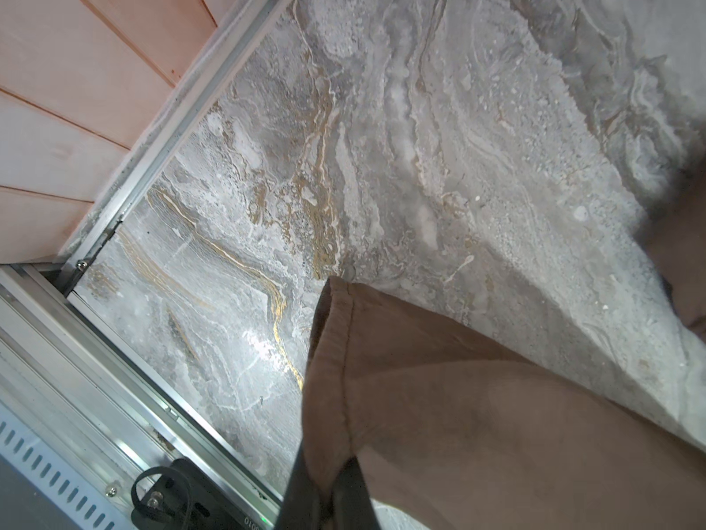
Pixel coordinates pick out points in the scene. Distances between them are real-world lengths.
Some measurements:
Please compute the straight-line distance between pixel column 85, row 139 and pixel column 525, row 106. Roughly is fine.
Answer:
351 mm
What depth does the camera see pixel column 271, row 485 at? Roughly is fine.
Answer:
248 mm
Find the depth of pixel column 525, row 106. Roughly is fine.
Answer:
238 mm
